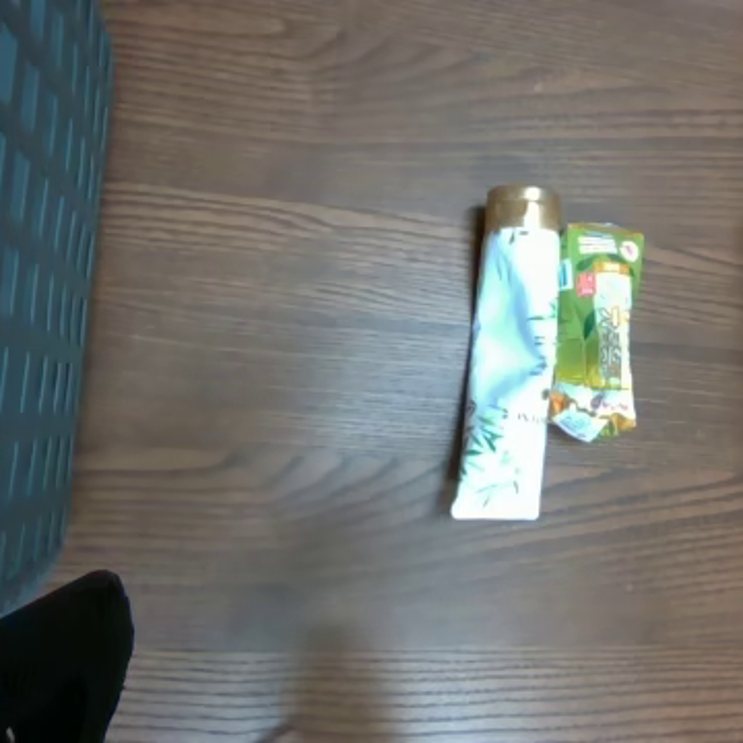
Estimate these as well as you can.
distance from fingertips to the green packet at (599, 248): 365 mm
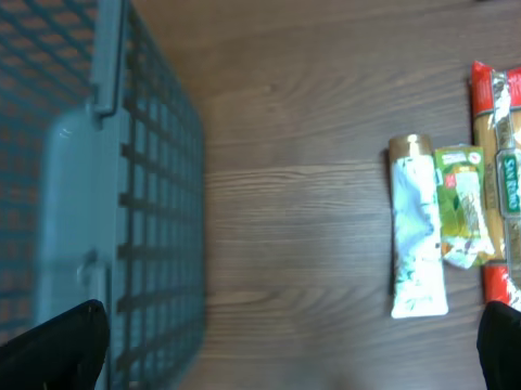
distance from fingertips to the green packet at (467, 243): 356 mm
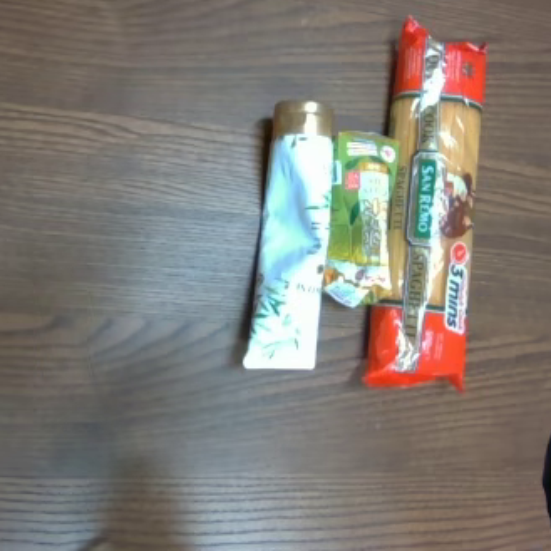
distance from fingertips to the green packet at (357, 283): 336 mm
